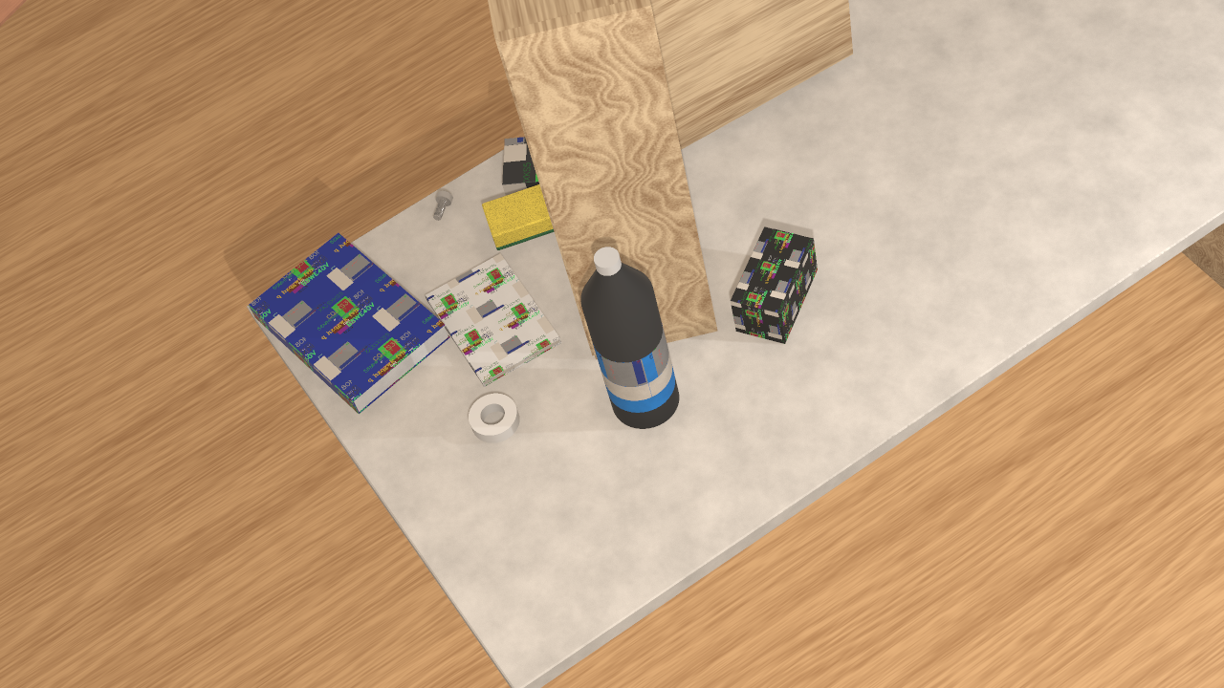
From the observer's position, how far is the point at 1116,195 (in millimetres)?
2514

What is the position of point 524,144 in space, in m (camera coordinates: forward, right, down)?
(2.690, -0.123, -0.281)

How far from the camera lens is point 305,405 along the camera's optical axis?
3.30 metres

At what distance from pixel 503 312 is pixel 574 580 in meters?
0.41

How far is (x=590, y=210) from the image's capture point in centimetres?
225.1

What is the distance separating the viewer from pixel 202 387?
11.003 feet

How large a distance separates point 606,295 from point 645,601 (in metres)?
0.38

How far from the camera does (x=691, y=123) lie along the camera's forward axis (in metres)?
2.64

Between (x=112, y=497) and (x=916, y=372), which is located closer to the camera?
(x=916, y=372)

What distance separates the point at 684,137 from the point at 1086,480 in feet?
2.87

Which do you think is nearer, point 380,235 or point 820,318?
point 820,318

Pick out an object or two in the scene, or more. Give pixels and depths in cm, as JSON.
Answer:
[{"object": "box", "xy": [774, 285], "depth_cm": 243.4}]

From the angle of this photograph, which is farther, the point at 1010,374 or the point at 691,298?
the point at 1010,374

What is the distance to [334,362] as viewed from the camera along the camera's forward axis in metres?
2.53

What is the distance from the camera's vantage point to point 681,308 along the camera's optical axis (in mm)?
2440

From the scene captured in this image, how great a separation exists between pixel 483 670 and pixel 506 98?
1174 mm

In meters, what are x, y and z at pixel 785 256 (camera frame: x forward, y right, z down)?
(2.456, 0.224, -0.113)

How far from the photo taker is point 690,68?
2.56 meters
